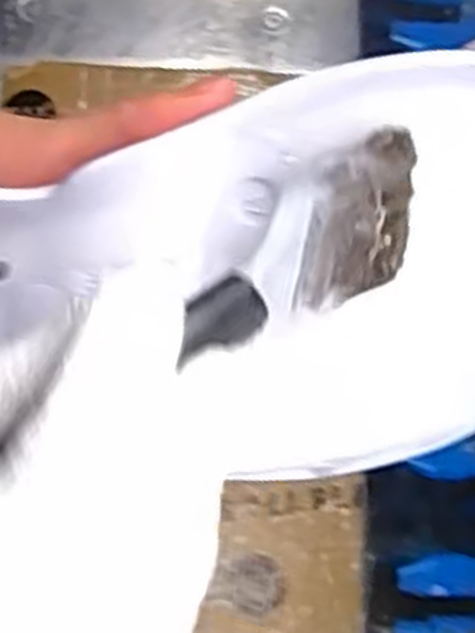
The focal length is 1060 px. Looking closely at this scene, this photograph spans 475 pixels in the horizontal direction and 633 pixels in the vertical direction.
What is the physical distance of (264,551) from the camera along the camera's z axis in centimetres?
61.0

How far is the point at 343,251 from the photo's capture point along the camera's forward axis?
0.256 metres

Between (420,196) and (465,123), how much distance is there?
0.065 ft

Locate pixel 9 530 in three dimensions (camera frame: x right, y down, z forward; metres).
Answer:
(-0.042, 0.040, 0.195)

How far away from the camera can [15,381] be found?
0.722 ft

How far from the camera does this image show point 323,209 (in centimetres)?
24.4

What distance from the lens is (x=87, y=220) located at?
28.4 centimetres

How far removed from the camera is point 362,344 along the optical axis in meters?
0.262

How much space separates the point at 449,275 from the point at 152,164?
0.262ft

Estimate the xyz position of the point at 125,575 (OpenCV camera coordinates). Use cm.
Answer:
(-2.4, 5.5, 22.5)

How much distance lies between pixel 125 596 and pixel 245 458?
0.169ft

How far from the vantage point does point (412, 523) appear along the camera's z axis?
868 mm

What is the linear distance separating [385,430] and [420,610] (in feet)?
1.419

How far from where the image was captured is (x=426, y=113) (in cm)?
25.2

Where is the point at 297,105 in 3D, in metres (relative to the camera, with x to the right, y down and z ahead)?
(0.015, -0.053, 0.265)

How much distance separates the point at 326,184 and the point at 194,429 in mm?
63

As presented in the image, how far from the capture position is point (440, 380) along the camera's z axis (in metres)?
0.250
